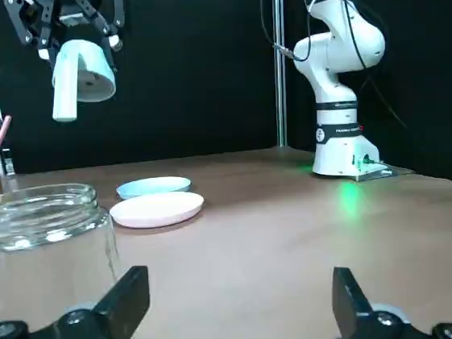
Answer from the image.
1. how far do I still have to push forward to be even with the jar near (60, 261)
0.8 centimetres
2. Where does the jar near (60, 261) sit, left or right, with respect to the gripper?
left
